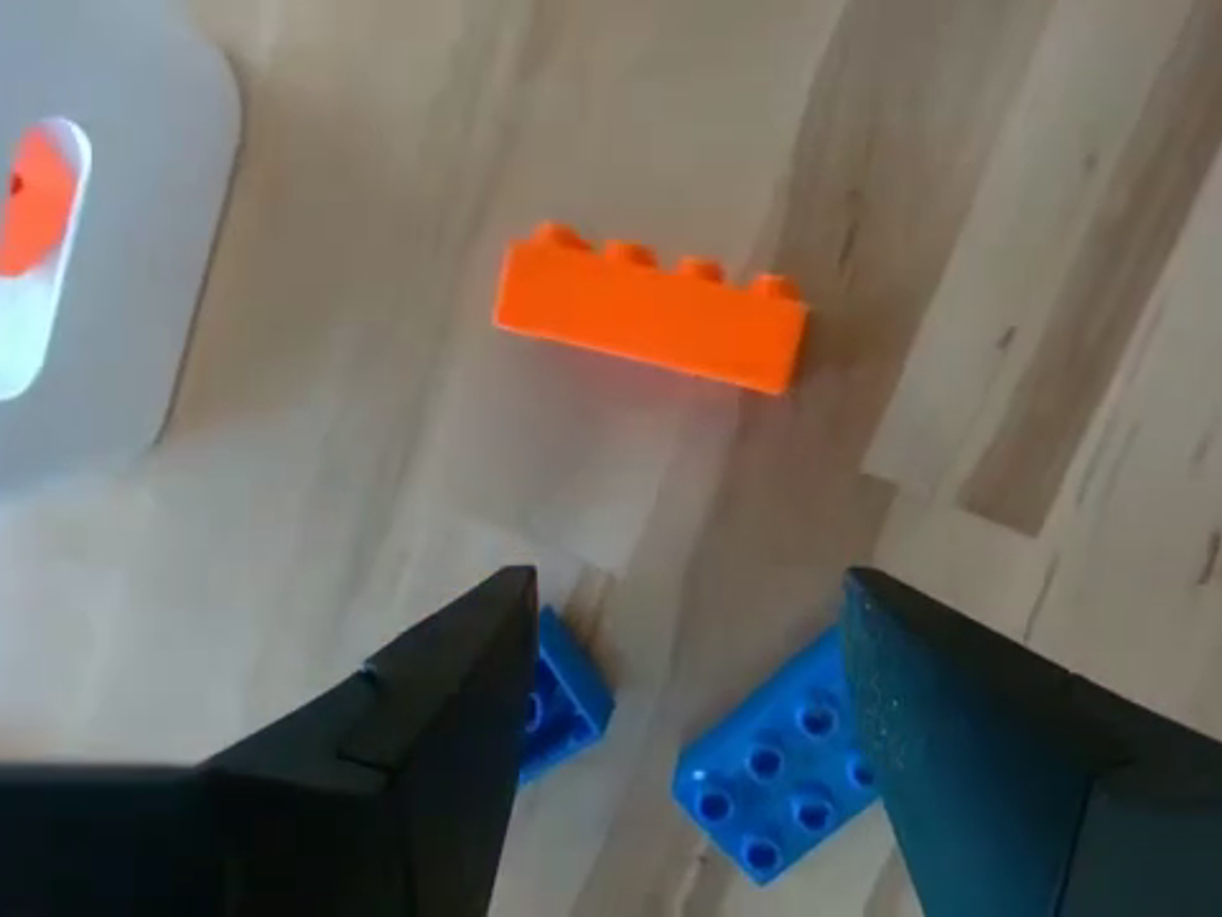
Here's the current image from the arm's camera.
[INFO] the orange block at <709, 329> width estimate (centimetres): 2
